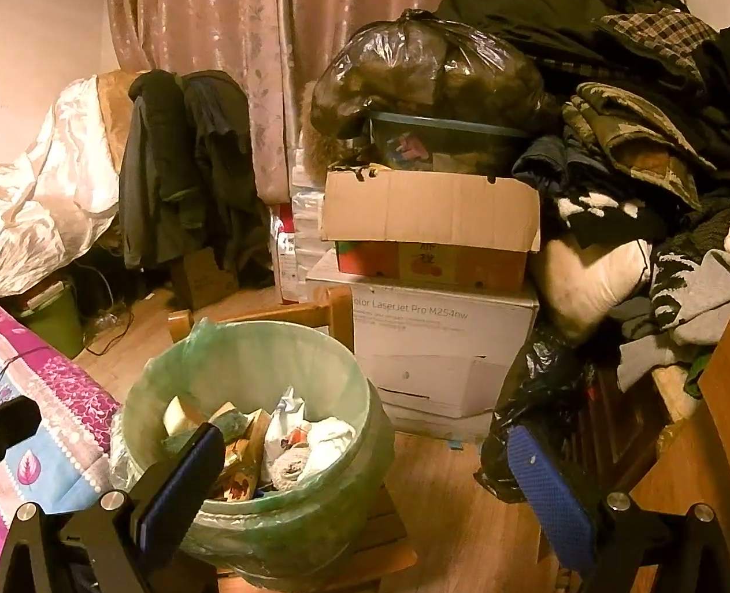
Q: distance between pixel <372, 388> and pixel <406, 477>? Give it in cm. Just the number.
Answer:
60.1
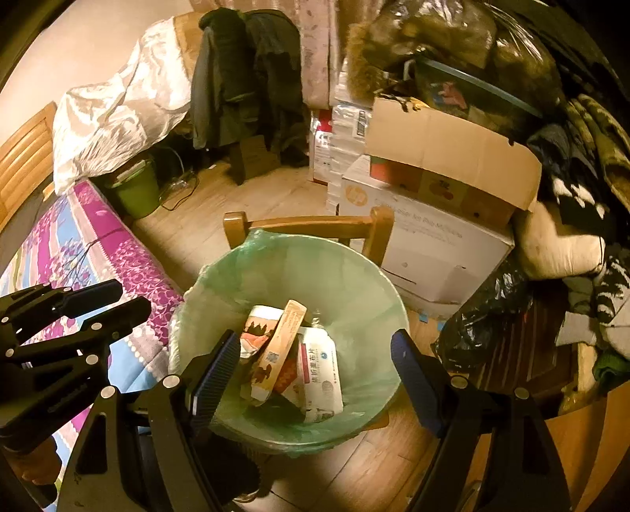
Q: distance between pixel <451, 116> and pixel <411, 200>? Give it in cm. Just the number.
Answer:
23.8
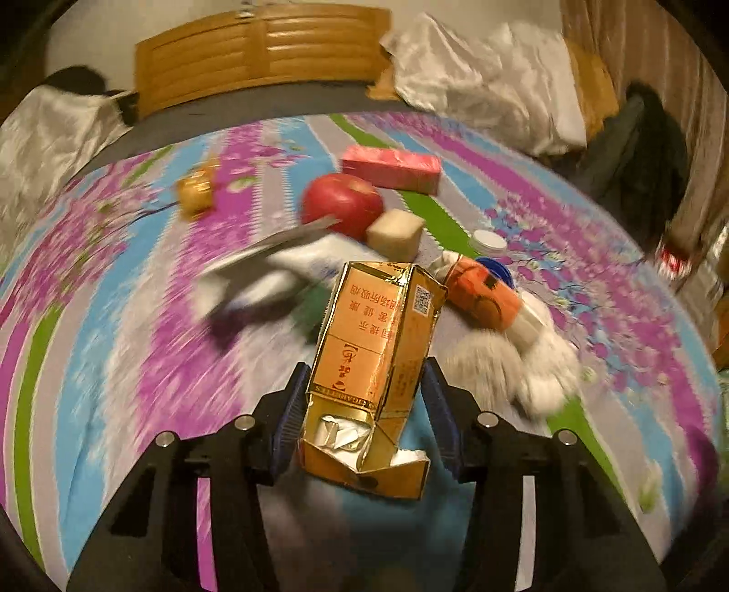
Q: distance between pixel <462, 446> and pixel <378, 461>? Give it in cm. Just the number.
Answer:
4.7
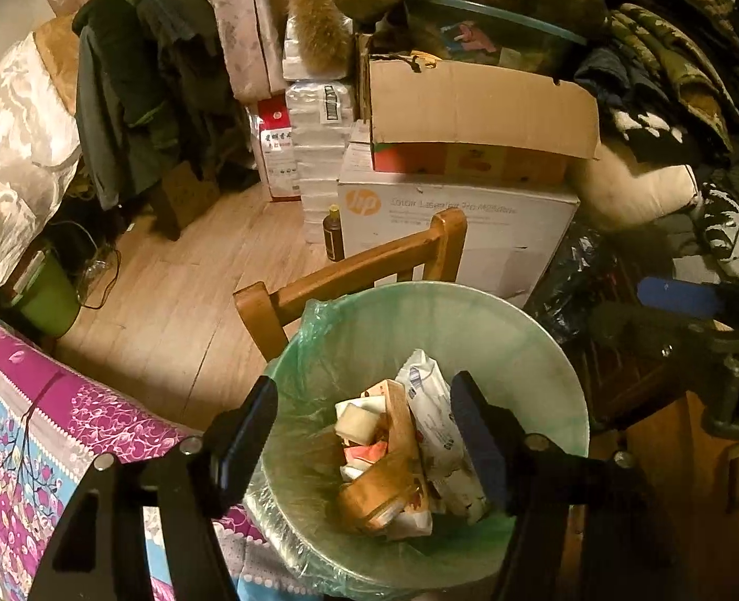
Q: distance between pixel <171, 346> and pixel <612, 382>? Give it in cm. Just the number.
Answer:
121.6
